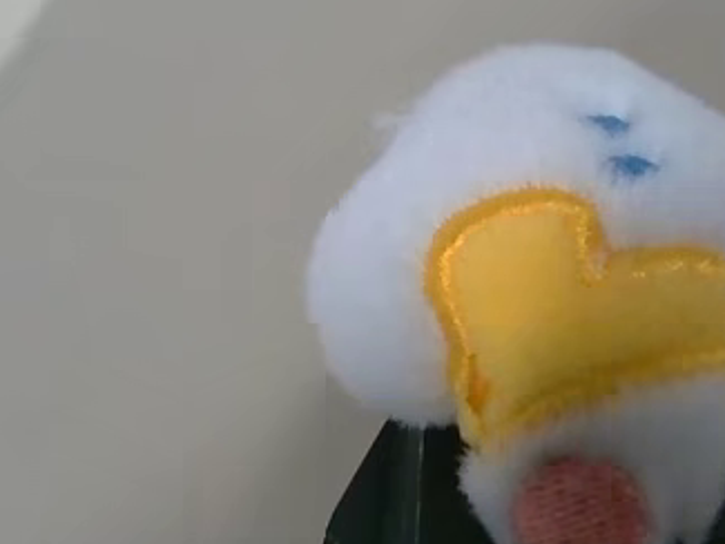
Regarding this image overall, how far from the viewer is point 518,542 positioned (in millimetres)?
62

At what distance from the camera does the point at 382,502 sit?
6.9 centimetres

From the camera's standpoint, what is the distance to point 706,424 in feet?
0.207

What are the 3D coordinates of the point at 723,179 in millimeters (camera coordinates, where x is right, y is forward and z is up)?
(30, 70, 8)

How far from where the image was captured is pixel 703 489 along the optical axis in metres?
0.064

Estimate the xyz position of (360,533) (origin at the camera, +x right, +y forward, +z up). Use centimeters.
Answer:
(0.0, 6.7, -2.0)

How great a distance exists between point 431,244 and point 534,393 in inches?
0.57

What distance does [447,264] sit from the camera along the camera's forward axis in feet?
0.222

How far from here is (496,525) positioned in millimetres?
64

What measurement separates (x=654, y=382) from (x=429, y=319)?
18 millimetres

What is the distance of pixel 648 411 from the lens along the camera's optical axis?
6.2 cm

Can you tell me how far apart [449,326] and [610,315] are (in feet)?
0.041

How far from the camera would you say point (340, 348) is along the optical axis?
75 millimetres

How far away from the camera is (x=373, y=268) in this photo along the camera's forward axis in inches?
2.84

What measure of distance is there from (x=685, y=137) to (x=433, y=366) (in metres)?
0.028

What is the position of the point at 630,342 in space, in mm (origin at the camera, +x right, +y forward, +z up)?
(19, 62, -5)
